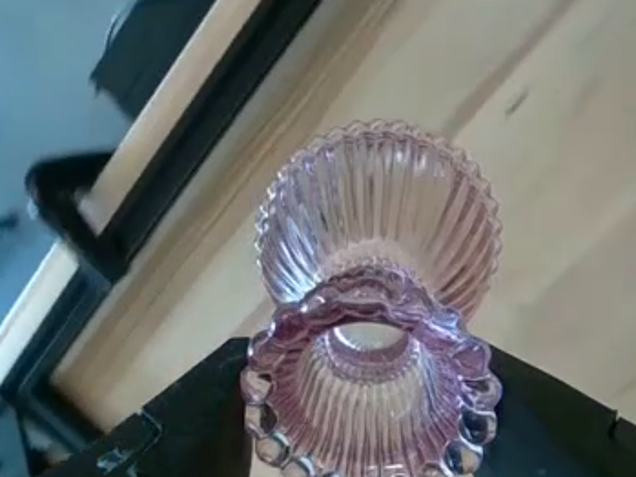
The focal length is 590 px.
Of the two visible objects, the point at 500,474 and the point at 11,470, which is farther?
the point at 11,470

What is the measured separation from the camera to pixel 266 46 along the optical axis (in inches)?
12.03

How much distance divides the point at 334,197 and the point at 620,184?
0.215 metres

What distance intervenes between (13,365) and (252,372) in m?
0.335

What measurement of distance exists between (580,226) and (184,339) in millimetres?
234

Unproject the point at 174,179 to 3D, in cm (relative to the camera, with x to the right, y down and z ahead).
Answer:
(-8.0, -3.3, 32.9)

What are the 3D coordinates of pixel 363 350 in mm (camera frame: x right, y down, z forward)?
(9, 22, 115)

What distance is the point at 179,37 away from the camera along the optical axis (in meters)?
0.332

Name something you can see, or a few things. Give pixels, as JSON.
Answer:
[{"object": "candle holder", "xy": [374, 324]}]

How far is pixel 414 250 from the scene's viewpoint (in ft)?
0.419

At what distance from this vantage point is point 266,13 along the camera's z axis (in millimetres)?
303

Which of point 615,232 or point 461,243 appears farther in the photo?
point 615,232

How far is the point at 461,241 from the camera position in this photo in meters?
0.126

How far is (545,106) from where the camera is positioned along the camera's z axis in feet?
0.965

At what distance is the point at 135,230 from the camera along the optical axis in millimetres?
336

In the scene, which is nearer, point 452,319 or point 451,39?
point 452,319

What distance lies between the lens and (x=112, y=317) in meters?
0.371

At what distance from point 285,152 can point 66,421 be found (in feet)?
0.752
